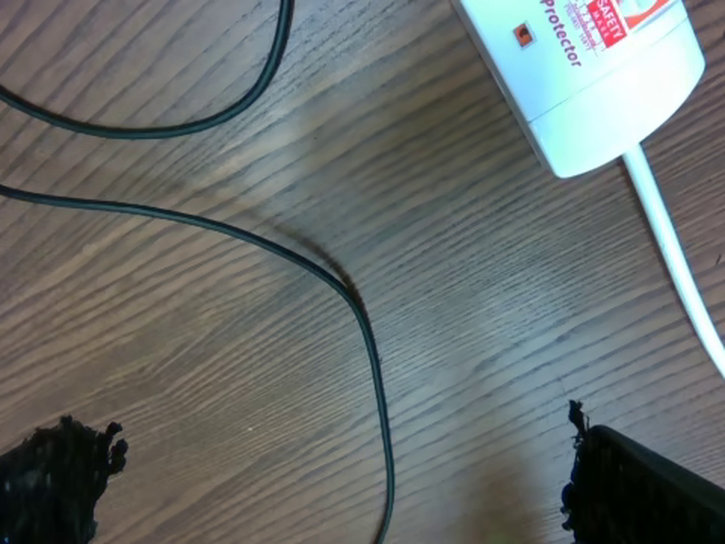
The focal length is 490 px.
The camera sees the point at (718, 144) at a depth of 21.7 cm.
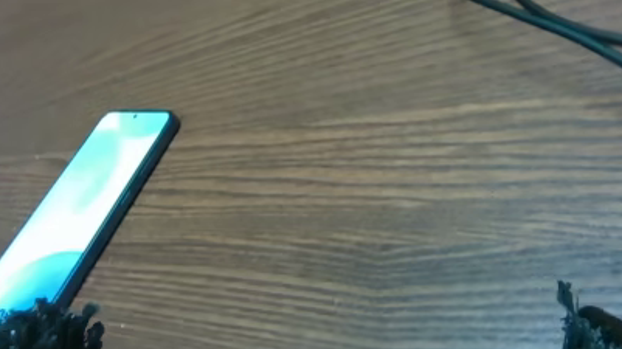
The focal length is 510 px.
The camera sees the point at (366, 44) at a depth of 29.5 cm.
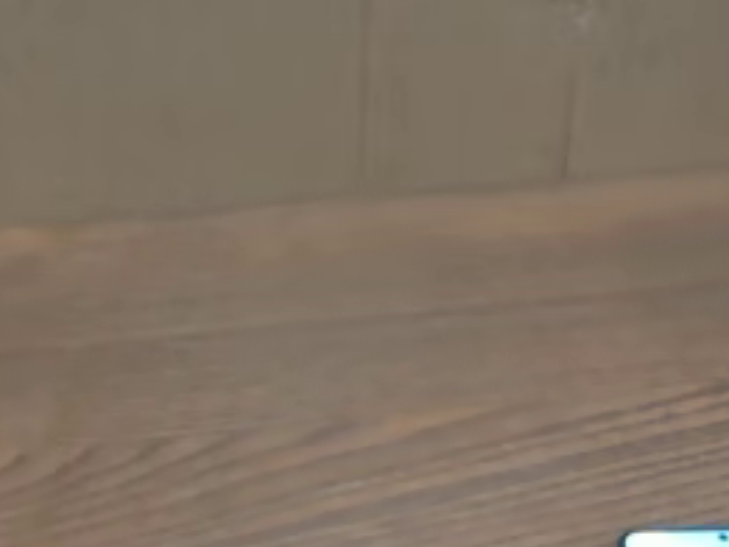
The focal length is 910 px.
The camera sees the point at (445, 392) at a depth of 43.1 cm.
